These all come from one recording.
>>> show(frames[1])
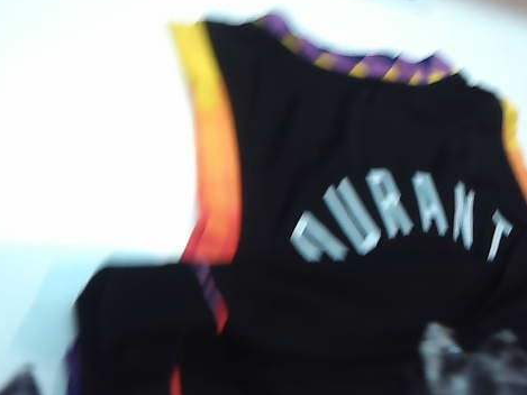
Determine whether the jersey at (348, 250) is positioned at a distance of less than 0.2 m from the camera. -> No
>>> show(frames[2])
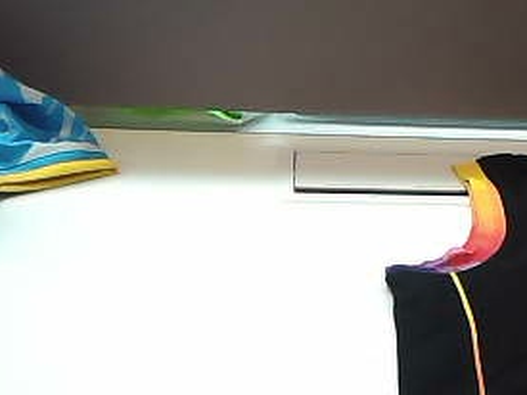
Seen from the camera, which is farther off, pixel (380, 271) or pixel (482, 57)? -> pixel (482, 57)
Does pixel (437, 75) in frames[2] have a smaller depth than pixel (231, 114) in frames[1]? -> No
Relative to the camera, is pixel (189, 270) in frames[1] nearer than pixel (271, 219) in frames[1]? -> Yes
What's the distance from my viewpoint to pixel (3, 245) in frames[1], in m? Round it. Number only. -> 0.21
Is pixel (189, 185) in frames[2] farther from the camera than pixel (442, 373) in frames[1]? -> Yes
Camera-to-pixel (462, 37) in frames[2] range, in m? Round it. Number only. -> 0.72
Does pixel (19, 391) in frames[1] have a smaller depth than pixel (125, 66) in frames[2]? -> Yes
